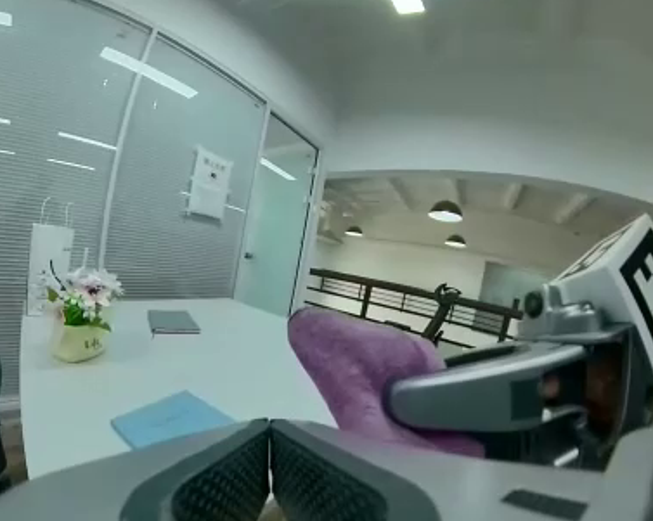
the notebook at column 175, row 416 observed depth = 312 millimetres
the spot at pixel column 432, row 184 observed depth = 4041 millimetres
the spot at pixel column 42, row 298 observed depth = 491 millimetres
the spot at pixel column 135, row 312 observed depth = 787 millimetres
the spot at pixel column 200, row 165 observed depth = 1730 millimetres
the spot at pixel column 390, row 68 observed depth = 2843 millimetres
